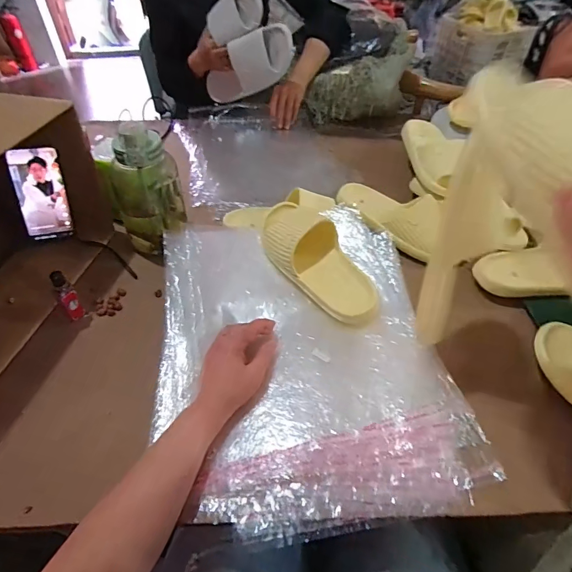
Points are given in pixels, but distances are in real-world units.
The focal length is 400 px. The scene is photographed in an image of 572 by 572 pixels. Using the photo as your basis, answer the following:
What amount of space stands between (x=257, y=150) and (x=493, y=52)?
6.751 ft

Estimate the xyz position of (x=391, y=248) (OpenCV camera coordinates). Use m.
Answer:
(0.172, -0.062, 0.668)

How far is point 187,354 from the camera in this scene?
531 millimetres

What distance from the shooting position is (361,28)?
40.67 inches

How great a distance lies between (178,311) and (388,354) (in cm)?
28.9

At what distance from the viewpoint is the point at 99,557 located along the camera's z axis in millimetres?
353

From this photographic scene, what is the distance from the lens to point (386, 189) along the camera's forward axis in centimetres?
106.5

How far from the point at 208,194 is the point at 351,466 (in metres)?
0.58

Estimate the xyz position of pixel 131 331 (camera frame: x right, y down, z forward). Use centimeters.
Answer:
(-29.6, 8.6, 74.5)

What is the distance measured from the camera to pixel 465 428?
0.48m

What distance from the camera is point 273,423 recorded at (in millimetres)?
464

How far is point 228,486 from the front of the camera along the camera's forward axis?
1.415 feet

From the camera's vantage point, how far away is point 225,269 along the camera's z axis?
2.012 ft

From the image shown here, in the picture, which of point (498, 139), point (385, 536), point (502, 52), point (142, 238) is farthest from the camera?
point (502, 52)

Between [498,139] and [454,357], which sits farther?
[454,357]

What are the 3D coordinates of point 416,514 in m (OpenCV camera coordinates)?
(0.137, 0.242, 0.436)

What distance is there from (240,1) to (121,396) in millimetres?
902

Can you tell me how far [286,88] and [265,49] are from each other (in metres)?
0.10

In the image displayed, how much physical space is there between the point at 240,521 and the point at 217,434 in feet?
0.30

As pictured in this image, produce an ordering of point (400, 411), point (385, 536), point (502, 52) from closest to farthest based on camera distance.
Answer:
point (400, 411), point (385, 536), point (502, 52)

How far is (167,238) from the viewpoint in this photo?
2.011 ft

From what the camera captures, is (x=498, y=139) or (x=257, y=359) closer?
(x=498, y=139)

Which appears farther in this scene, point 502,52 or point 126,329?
point 502,52
